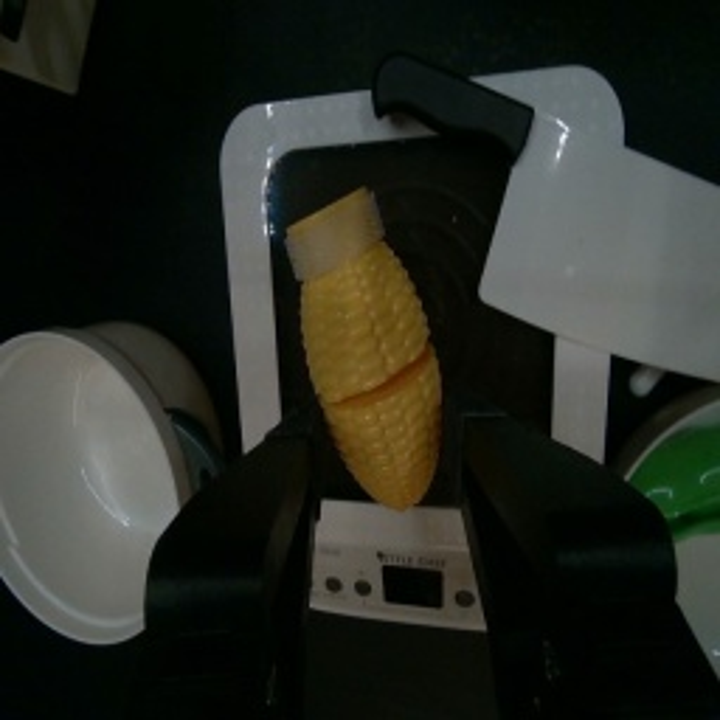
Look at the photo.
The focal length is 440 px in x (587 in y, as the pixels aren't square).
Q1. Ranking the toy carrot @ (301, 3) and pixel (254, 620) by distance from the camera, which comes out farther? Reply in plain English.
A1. I can't tell, because I don't see any toy carrot.

Q2. please estimate depth for the white bowl @ (85, 465)
Answer in meters. Reply in plain English.
A2. The camera's distance to the white bowl @ (85, 465) comes out to 0.254 m.

Q3. farther from camera: the stove @ (572, 94) than pixel (454, 665)?
A3. no

